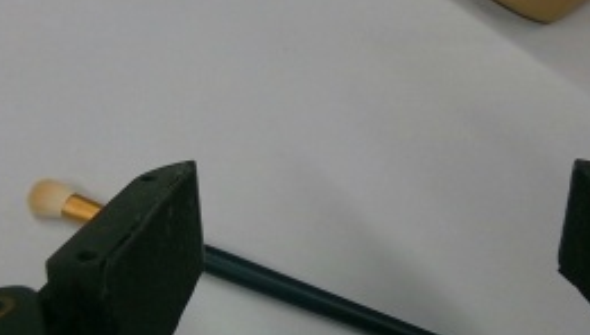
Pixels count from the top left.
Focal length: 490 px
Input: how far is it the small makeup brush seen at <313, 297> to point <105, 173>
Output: Looks like 8.3 centimeters.
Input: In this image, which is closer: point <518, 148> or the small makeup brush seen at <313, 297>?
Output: The small makeup brush seen at <313, 297> is nearer the lens.
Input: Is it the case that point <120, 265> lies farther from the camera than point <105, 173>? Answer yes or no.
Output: No
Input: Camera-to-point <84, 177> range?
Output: I'd say 17.3 centimeters.
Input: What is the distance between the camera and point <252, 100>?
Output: Roughly 18.7 centimeters from the viewpoint.
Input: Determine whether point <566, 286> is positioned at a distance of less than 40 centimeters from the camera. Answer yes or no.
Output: Yes
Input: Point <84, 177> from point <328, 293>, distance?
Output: Estimated: 9.1 centimeters.
